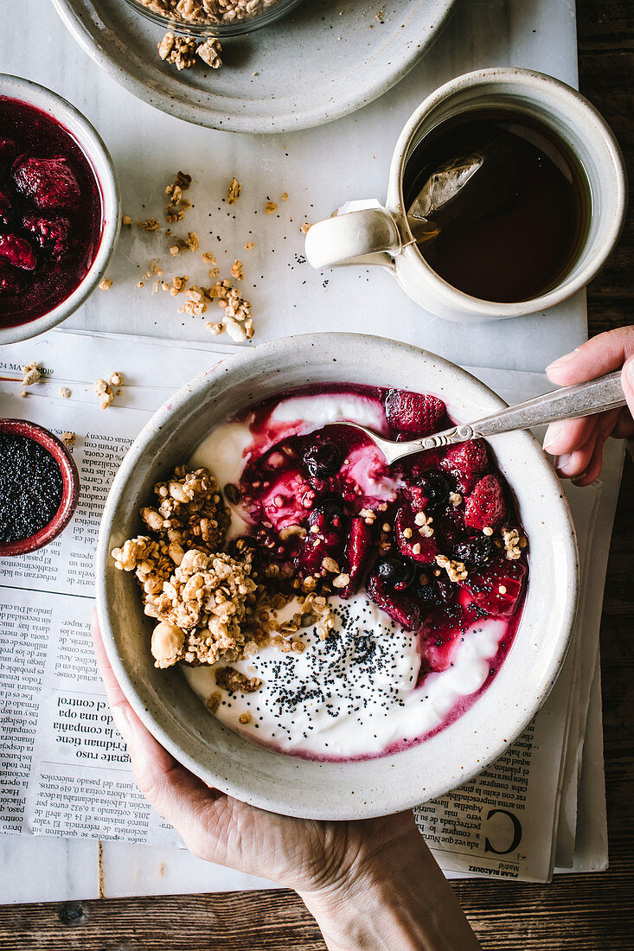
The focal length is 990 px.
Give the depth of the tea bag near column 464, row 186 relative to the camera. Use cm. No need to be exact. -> ~39 cm.
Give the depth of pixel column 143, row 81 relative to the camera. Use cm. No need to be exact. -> ~39 cm.
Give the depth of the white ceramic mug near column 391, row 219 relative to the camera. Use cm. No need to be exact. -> ~36 cm.
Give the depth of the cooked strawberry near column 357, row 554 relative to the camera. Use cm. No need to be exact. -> ~38 cm.
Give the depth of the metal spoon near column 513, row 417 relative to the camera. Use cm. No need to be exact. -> ~35 cm.
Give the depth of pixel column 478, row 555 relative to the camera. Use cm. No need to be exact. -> ~38 cm.
